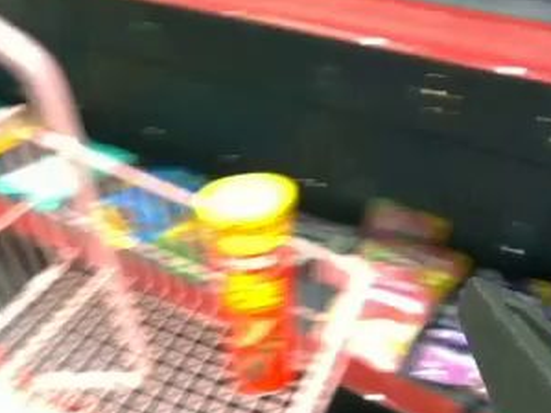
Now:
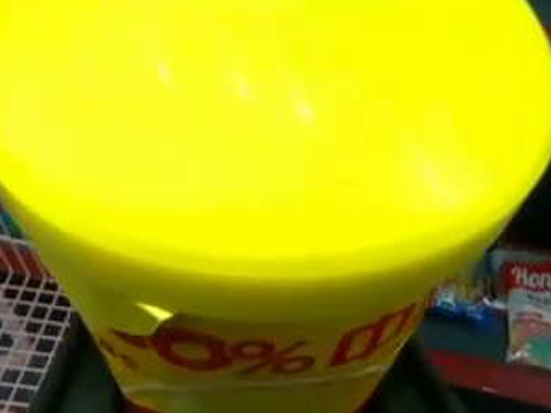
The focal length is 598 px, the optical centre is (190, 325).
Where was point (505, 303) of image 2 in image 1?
out of view
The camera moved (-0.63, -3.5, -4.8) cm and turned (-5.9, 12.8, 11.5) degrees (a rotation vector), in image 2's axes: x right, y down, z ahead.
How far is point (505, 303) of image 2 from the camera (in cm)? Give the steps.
Same point in image 1: out of view, so can't triangulate
Depth by eye: about 81.1 cm
